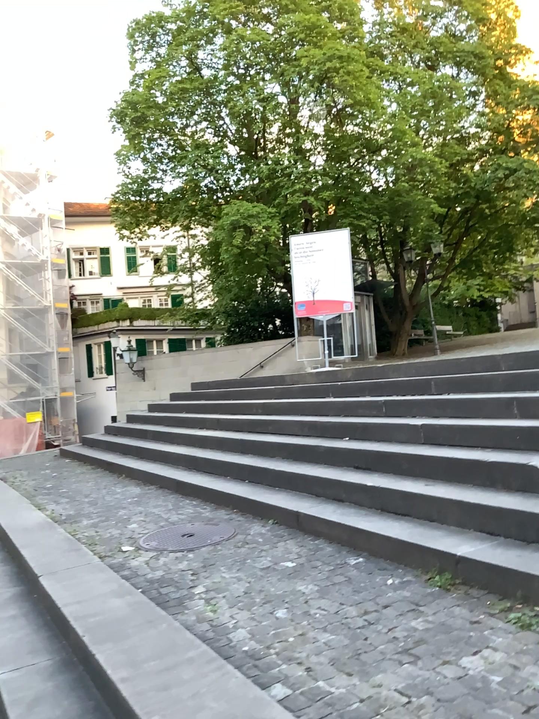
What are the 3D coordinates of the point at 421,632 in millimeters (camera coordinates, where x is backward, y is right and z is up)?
(-2219, 567, -1040)

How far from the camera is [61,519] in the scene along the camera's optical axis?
4527mm

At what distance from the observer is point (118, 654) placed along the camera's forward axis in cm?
224

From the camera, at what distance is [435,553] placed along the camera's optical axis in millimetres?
2824

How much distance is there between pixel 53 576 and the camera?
10.9 feet

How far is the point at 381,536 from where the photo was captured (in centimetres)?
314

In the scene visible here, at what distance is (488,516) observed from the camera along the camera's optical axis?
2.96 metres

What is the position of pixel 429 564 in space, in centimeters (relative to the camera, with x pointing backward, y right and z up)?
(-284, 77, -101)

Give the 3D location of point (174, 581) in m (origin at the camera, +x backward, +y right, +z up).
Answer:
(-3.02, -0.48, -1.16)

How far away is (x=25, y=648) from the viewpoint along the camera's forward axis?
2.70 m

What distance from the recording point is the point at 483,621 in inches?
89.4

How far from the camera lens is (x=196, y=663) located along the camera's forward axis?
2109mm

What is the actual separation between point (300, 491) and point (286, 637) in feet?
6.68

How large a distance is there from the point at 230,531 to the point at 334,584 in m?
1.24

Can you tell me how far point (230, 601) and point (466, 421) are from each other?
2.11m
